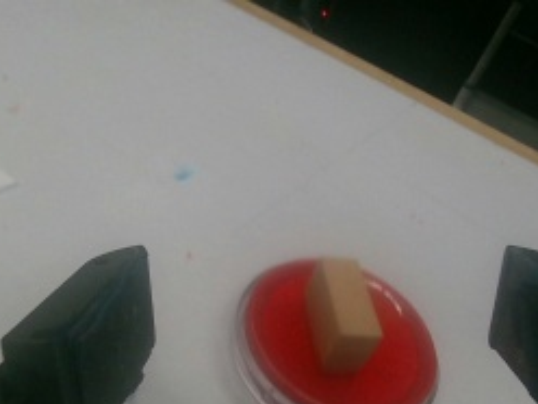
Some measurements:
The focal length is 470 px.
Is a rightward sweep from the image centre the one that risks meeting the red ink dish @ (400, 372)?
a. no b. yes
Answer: b.
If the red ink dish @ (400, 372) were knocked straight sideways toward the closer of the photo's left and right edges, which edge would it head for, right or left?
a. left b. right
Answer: b.
